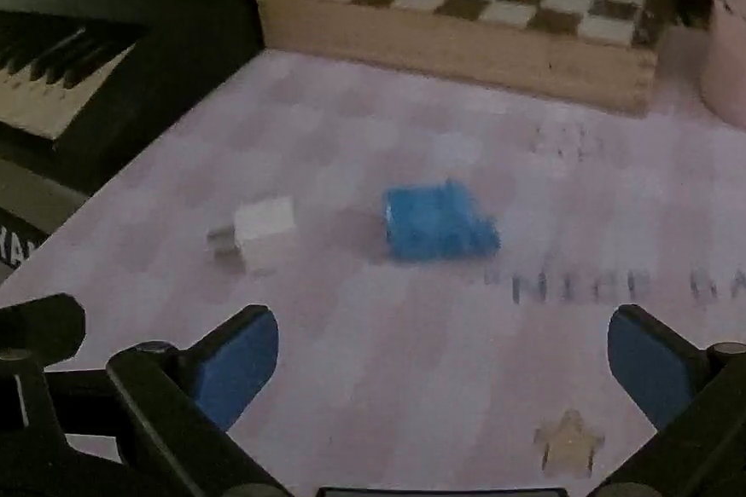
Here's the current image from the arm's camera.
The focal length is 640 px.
open gripper how much for the blue toy at pixel (438, 222)? To grasp the blue toy at pixel (438, 222), the gripper must open about 4.8 cm.
In this picture, how far from the camera is the adapter at pixel (260, 233)? The distance between the camera and the adapter at pixel (260, 233) comes out to 27.8 cm.
how far between the blue toy at pixel (438, 222) and the adapter at pixel (260, 233) The 3D distance between the blue toy at pixel (438, 222) and the adapter at pixel (260, 233) comes to 8.0 cm.
So how far away from us is the blue toy at pixel (438, 222) in this picture? The blue toy at pixel (438, 222) sits 28.5 cm from the camera.
